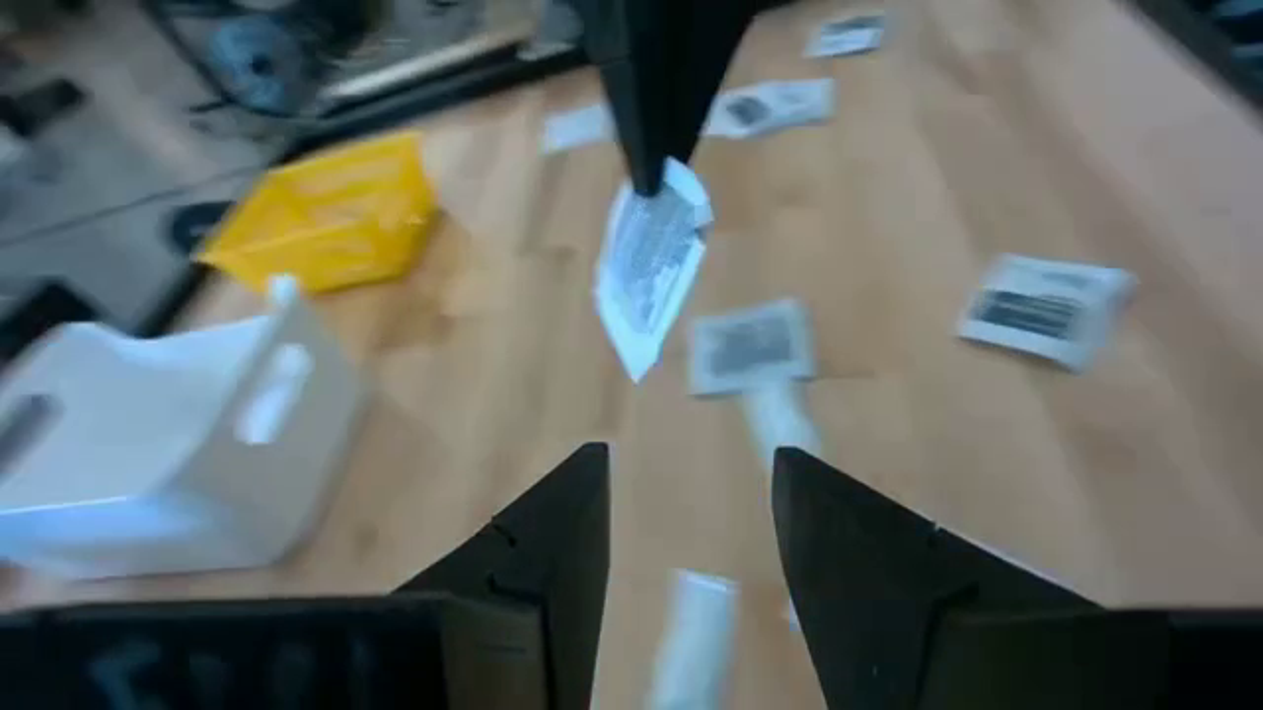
If a list named the yellow bin at (x=318, y=196) as the bulky one and the white packet at (x=1046, y=304) as the compact one, would the list contain an error?
Answer:
no
On a crowded shelf, which would be easier to squeeze into a gap, the yellow bin at (x=318, y=196) or the white packet at (x=1046, y=304)?
Answer:
the white packet
